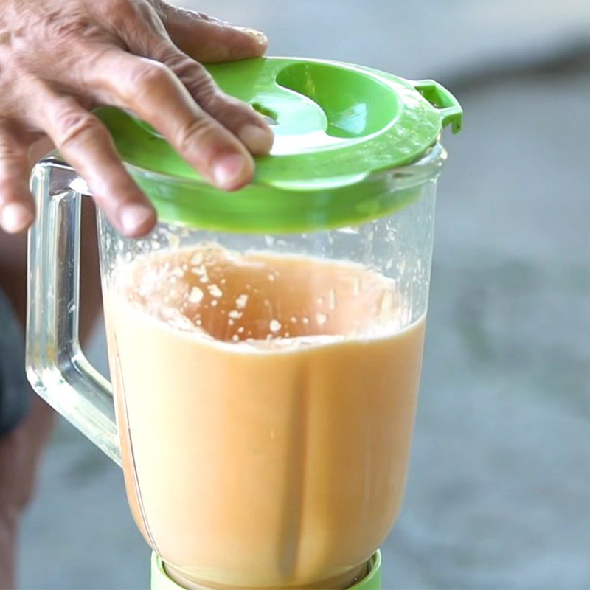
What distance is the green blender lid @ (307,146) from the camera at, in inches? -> 25.7
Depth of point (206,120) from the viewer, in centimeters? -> 62.4
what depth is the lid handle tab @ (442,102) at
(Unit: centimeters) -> 72.2
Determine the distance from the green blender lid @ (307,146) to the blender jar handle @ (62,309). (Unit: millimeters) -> 145
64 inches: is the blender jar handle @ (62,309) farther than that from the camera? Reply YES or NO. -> NO
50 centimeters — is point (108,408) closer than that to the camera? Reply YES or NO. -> NO
